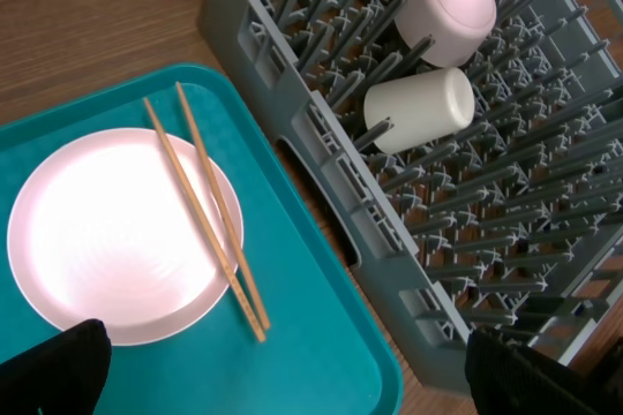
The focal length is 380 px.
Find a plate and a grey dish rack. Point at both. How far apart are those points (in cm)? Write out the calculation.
Plate: at (112, 261), depth ≈ 32.3 cm
Grey dish rack: at (497, 219), depth ≈ 43.2 cm
Difference across the image ≈ 39.6 cm
Depth difference = 43.2 - 32.3 = 10.9 cm
Straight-line distance = sqrt(difference across the image^2 + depth difference^2) = sqrt(39.6^2 + 10.9^2) = 41.1 cm
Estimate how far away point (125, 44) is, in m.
0.377
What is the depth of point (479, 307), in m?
0.436
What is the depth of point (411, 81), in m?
0.354
